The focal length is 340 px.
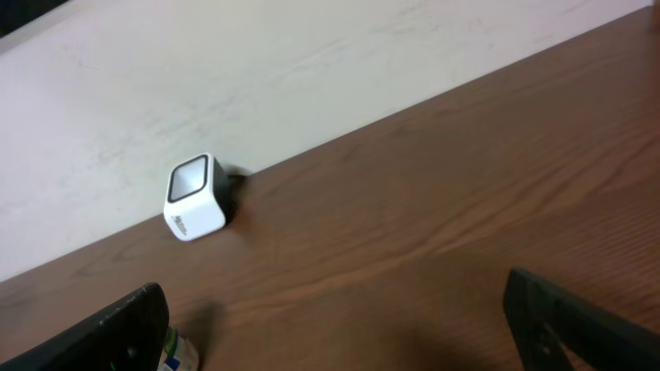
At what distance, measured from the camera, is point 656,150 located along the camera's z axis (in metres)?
0.293

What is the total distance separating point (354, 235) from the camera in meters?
0.375

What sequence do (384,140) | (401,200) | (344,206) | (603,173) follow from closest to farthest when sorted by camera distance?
1. (603,173)
2. (401,200)
3. (344,206)
4. (384,140)

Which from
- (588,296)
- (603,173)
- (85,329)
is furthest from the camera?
(603,173)

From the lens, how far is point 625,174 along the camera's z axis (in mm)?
287

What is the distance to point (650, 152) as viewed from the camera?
0.296 m

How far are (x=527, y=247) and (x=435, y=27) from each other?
38.9 cm

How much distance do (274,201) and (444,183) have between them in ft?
0.831

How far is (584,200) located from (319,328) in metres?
0.254

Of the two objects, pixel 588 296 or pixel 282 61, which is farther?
pixel 282 61

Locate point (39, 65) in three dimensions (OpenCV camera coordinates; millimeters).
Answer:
(-456, -189, 526)

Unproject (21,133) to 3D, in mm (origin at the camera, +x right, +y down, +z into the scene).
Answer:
(-538, -89, 583)

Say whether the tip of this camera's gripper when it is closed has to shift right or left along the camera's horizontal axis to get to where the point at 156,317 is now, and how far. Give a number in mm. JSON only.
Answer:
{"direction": "left", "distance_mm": 47}

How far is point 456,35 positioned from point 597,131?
26.9cm

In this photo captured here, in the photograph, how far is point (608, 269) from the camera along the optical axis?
0.757 ft

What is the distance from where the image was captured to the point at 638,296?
0.691 feet

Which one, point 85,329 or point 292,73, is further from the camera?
point 292,73

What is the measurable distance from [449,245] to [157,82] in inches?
20.04

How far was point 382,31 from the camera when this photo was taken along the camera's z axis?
0.519 meters

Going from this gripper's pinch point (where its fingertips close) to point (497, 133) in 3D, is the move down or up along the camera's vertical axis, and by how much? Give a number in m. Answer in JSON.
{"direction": "up", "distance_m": 0.098}

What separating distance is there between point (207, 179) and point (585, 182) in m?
0.460

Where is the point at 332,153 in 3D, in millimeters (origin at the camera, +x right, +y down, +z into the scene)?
(9, -52, 562)

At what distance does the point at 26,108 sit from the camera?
561 millimetres

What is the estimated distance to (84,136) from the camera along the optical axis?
1.932ft

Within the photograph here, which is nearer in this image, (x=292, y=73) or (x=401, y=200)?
(x=401, y=200)

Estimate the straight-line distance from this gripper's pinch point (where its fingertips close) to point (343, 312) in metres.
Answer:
0.218

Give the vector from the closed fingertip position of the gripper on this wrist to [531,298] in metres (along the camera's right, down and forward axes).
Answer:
(0.051, -0.007, -0.013)
